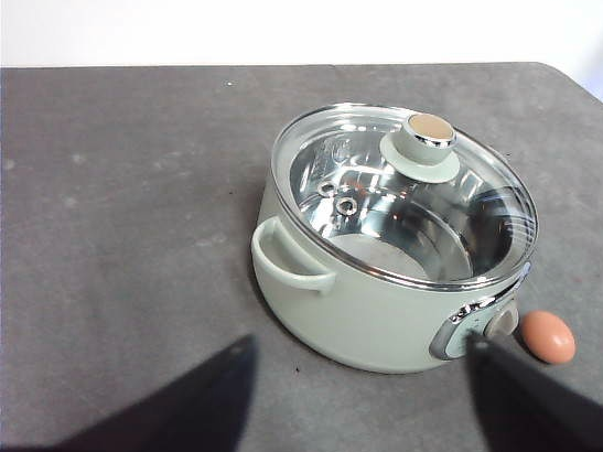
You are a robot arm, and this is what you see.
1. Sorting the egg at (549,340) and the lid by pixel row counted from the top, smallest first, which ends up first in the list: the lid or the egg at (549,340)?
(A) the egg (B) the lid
B
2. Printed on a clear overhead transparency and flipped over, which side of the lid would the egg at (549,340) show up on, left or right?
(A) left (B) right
A
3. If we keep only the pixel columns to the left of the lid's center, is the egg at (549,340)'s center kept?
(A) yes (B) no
B
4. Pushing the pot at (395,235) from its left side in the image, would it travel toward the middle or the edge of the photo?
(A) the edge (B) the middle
A
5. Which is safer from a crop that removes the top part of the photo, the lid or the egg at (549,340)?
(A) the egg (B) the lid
A
